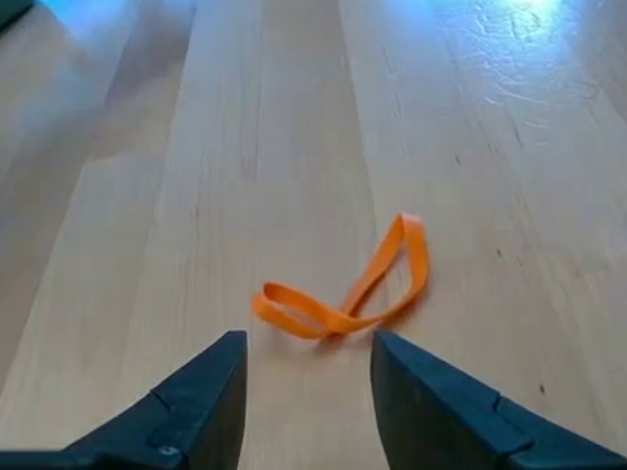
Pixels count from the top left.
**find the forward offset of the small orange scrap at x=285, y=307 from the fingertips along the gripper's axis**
Around 5.2cm forward.

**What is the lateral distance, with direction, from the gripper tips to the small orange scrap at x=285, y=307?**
0.5cm to the left, more or less.

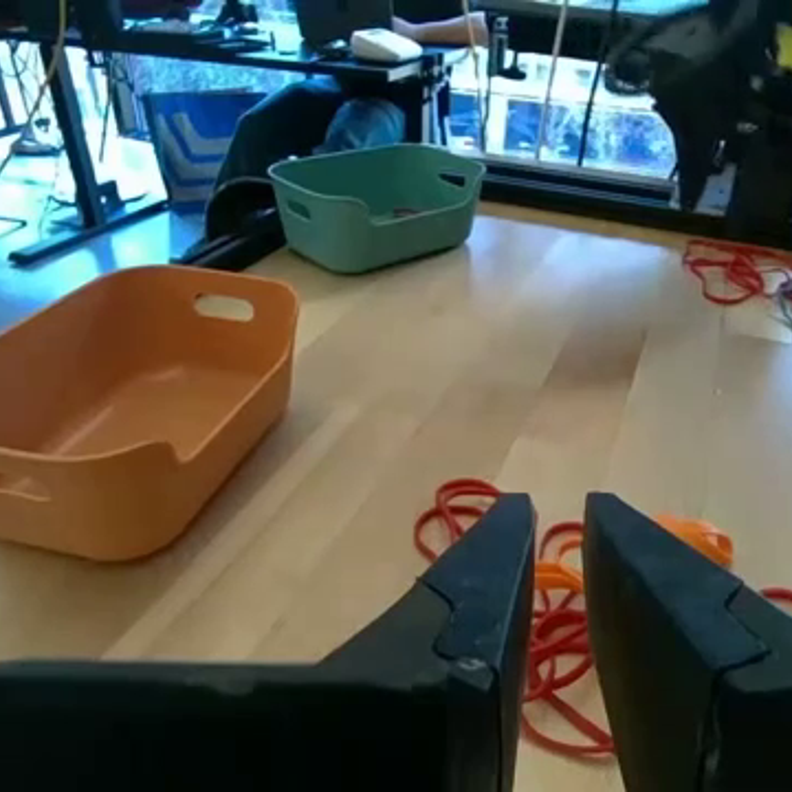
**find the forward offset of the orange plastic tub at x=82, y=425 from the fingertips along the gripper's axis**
Around 21.2cm forward.

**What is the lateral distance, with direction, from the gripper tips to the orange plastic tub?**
20.1cm to the left, more or less.

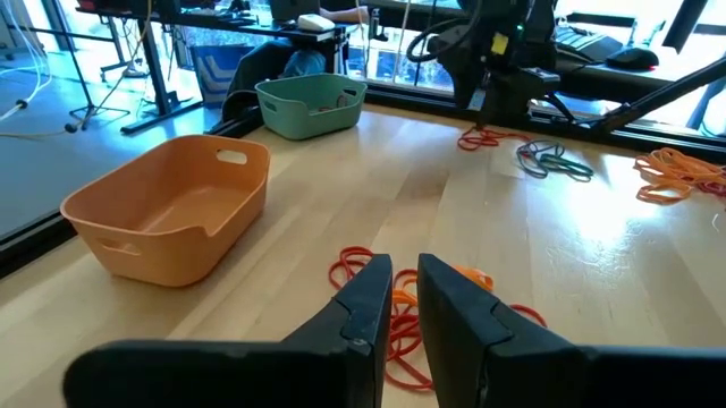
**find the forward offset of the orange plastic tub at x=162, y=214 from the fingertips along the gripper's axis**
Around 21.7cm forward.

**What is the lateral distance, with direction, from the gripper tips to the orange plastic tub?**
19.8cm to the left, more or less.

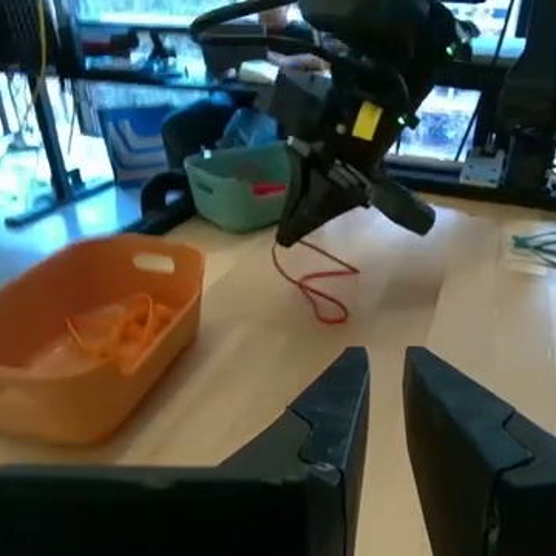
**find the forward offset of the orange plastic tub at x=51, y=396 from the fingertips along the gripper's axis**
Around 11.1cm forward.

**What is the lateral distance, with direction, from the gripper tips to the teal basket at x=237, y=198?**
11.4cm to the left, more or less.

